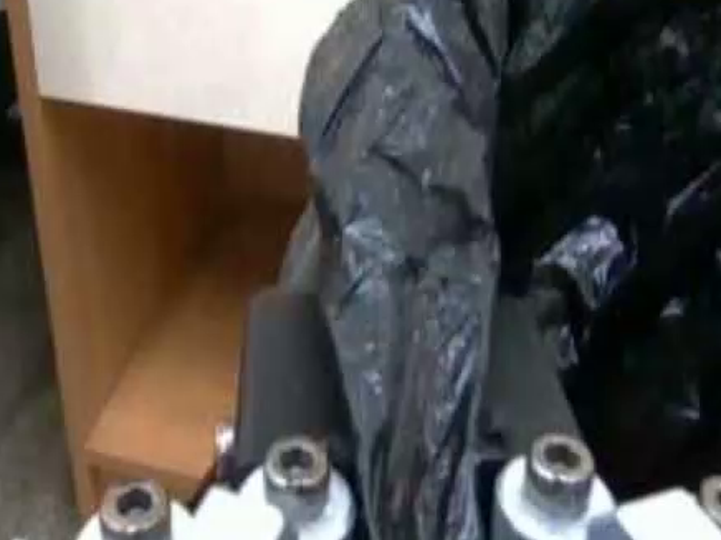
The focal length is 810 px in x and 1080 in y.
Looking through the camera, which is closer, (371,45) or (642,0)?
(371,45)

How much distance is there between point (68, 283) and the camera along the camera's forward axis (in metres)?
0.514

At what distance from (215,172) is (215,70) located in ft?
1.158

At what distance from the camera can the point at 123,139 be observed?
56.0cm

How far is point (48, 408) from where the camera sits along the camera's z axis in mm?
684

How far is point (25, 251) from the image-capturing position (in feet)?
2.744

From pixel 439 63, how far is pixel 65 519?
1.841 feet

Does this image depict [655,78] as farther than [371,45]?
Yes

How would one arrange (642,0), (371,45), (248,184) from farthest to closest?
(248,184) → (642,0) → (371,45)

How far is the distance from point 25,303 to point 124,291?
24.2 cm

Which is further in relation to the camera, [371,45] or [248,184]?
[248,184]

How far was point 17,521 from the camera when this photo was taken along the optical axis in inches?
23.72

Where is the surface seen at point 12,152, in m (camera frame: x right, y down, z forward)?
(-0.428, -0.108, 0.957)

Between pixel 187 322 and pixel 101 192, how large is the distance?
0.485ft

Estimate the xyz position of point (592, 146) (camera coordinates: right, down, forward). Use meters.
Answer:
(0.048, -0.019, 0.171)

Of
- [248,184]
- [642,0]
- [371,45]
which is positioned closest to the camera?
[371,45]

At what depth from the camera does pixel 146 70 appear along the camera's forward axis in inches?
16.89

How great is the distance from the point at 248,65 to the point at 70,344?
0.716 ft

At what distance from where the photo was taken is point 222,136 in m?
0.778

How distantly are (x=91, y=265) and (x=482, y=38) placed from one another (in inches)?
17.72

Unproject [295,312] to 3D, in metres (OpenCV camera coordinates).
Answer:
(-0.010, 0.005, 0.123)

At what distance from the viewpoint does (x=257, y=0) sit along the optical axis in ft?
1.304

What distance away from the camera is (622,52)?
0.536 ft
